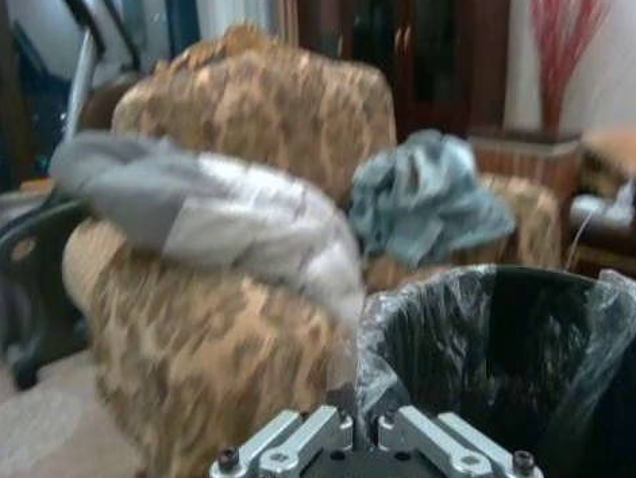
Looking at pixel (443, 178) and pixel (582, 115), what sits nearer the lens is pixel (443, 178).
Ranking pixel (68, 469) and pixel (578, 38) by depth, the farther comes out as pixel (578, 38).
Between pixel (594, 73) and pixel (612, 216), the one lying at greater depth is pixel (594, 73).
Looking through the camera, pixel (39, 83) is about 2.7 m away.
